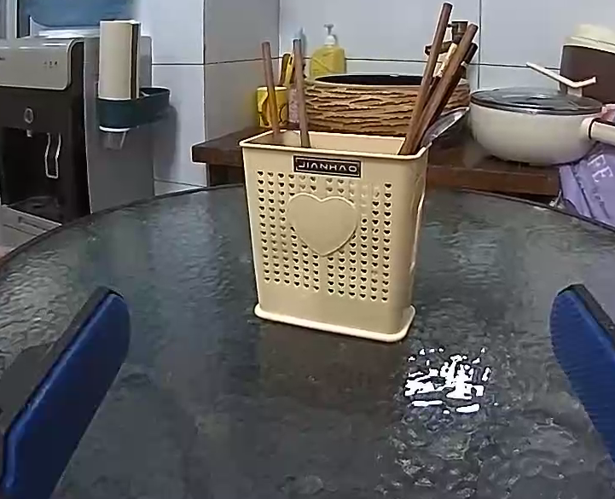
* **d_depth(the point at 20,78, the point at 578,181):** 14 cm.
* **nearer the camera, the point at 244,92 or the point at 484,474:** The point at 484,474.
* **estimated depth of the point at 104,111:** 104 cm.
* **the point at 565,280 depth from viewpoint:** 51 cm.
